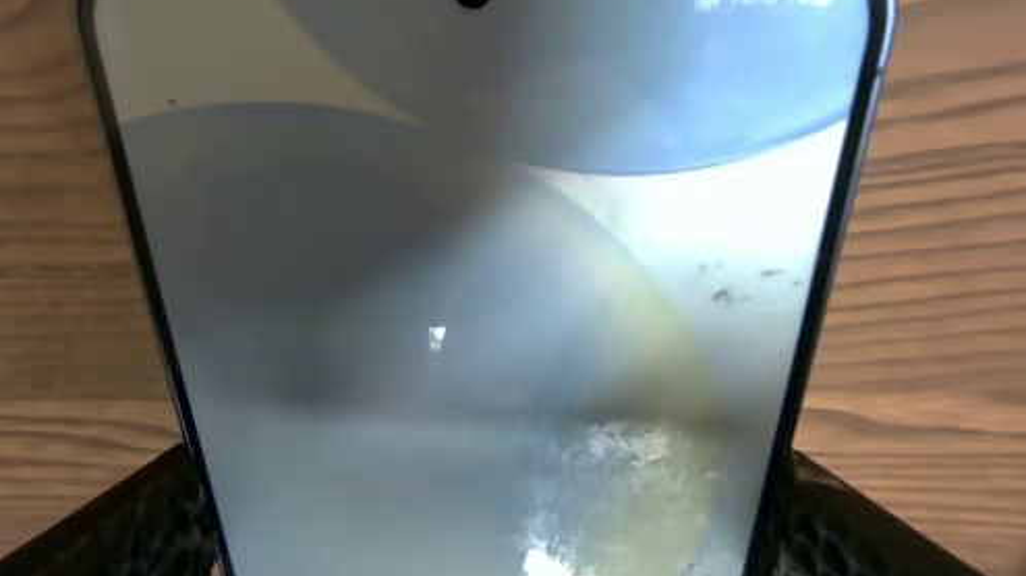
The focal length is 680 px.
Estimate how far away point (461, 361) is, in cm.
7.9
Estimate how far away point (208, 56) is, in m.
0.07
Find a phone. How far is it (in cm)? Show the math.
Position in the image: (488, 137)
Edges: (139, 267), (832, 267)
Apparent span = 832 − 139 = 693 px
True span ≈ 7.6 cm
Distance from the camera = focal length × true span ÷ apparent span = 680 × 7.6 ÷ 693 = 7.5 cm
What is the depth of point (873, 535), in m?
0.07
